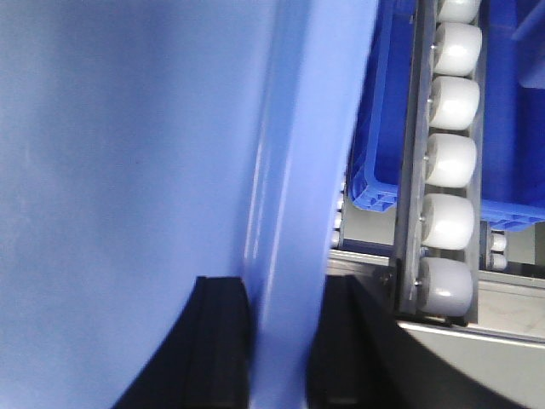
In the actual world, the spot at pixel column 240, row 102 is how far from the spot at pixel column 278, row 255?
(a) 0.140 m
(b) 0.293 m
a

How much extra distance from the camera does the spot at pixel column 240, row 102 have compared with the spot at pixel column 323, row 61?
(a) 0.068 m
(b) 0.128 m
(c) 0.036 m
b

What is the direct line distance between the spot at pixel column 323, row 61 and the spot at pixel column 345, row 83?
0.007 m

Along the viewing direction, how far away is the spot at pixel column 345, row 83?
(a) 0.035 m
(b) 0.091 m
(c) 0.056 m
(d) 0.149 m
b

